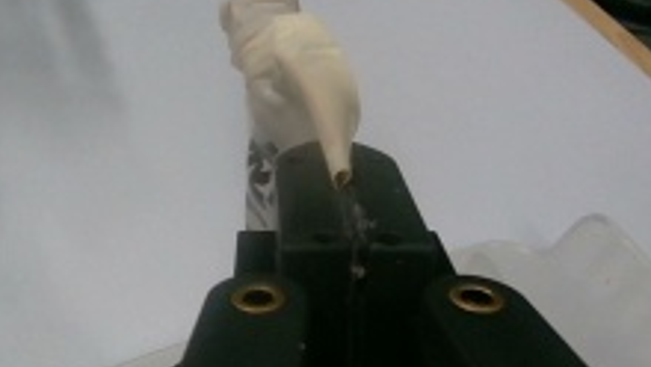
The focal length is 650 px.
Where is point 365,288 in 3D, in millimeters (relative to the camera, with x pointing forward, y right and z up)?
(81, 5, -13)

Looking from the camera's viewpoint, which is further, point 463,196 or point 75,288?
point 463,196

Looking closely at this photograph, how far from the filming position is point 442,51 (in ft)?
1.53

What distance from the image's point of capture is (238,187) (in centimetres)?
37.0

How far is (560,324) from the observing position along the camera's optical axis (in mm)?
281

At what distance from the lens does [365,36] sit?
47.1cm

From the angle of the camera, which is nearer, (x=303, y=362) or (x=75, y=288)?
(x=303, y=362)

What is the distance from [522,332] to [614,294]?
220mm

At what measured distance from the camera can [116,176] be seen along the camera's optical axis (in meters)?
0.37

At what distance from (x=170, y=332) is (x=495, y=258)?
155 mm

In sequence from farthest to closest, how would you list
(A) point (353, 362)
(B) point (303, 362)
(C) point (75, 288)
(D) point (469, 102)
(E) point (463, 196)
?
(D) point (469, 102) > (E) point (463, 196) > (C) point (75, 288) > (A) point (353, 362) > (B) point (303, 362)

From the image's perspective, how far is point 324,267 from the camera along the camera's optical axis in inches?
3.21

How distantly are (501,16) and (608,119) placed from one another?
4.65 inches

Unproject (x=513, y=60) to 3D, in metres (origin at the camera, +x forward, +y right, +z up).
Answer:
(0.467, 0.131, 0.087)

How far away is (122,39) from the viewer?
443 mm

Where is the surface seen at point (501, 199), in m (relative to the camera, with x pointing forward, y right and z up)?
(0.383, 0.101, -0.009)

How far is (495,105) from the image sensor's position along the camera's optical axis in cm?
43.5

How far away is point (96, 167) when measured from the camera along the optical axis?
369mm

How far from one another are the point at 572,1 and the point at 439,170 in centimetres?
24.5

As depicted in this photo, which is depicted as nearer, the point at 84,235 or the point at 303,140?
the point at 303,140

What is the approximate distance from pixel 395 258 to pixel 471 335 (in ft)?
0.05

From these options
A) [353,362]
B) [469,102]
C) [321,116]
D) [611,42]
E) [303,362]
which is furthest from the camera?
[611,42]
